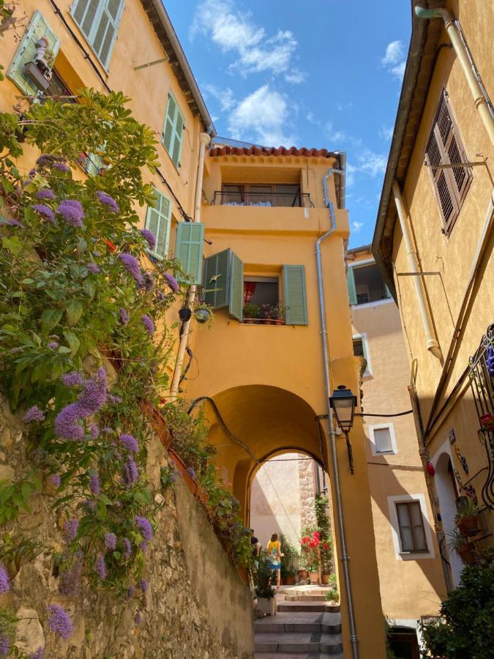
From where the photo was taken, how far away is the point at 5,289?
7.69 ft

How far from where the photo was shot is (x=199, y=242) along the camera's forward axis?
9.07 meters

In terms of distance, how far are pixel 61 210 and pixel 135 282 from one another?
2.29ft

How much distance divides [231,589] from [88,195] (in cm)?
435

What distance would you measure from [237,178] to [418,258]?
221 inches

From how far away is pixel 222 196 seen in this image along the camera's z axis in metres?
11.7

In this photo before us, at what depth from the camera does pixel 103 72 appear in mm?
7273

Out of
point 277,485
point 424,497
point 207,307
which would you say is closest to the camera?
point 207,307

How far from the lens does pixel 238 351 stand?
9055mm

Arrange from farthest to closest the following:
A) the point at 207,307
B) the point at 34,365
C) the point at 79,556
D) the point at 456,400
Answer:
the point at 207,307, the point at 456,400, the point at 79,556, the point at 34,365

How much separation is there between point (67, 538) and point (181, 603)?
1819mm

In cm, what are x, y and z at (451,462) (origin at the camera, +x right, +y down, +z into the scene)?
(298, 194, 694)

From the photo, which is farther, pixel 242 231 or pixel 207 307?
pixel 242 231

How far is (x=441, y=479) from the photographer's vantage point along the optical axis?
741 cm

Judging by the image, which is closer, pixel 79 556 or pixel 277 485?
pixel 79 556

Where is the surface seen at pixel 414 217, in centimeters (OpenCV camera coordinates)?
(287, -191, 813)

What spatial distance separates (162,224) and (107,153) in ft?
16.0

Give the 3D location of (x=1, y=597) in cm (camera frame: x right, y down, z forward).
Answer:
(-99, 109, 193)

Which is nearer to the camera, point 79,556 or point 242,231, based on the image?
point 79,556

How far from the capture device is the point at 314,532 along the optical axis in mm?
17562

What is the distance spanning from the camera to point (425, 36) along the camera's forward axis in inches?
251

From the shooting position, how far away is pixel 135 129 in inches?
141

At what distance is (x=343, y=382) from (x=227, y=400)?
7.20 feet
